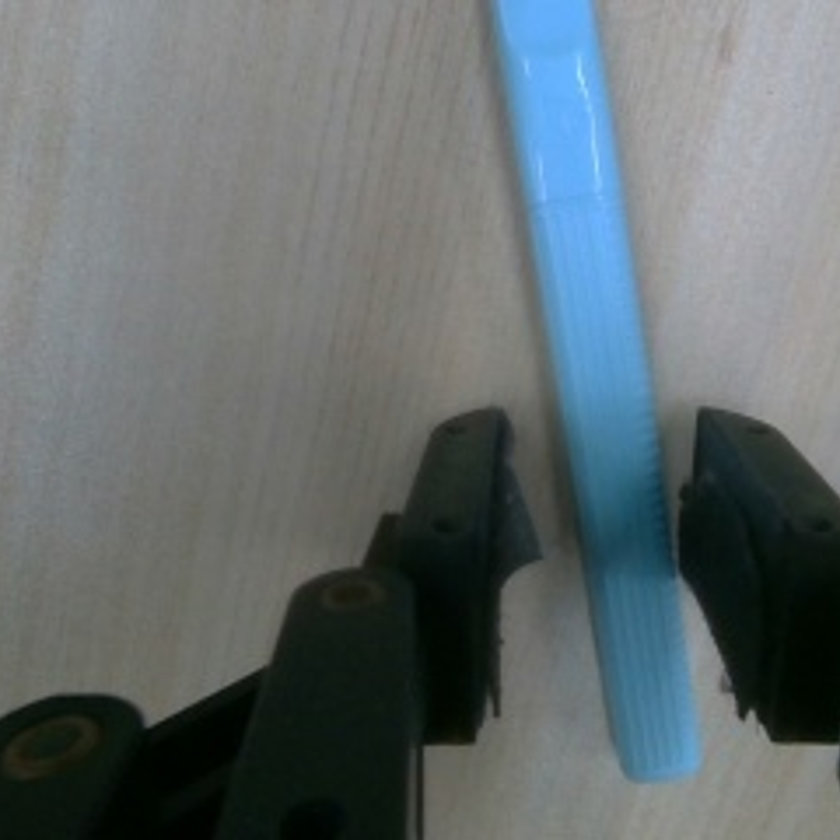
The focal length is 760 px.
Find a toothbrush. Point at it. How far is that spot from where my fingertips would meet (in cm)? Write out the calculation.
Where the fingertips would meet: at (587, 464), depth ≈ 11.2 cm
Toothbrush: at (635, 663), depth ≈ 11.9 cm
Forward = object depth - fingertip depth = 11.9 - 11.2 = 0.7 cm
Right of the fingertips ≈ 0.8 cm
Down from the fingertips ≈ 3.2 cm
Straight-line distance = √(forward² + right² + down²) = √(0.7² + 0.8² + 3.2²) = 3.4 cm
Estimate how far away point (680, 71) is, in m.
0.10
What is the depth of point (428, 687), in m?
0.07
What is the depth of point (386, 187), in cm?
10.4
